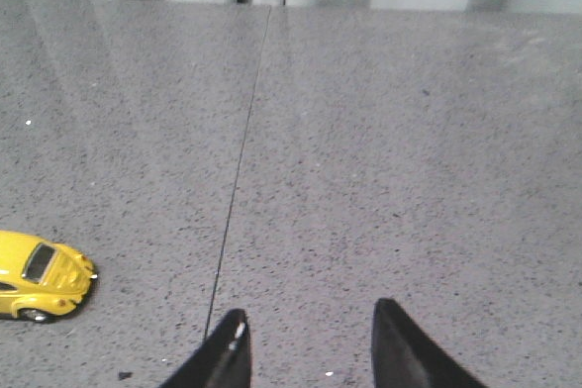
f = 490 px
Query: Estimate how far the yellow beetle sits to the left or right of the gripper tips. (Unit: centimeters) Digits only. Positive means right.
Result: -15.6
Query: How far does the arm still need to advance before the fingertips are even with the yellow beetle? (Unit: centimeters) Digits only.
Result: 15.2
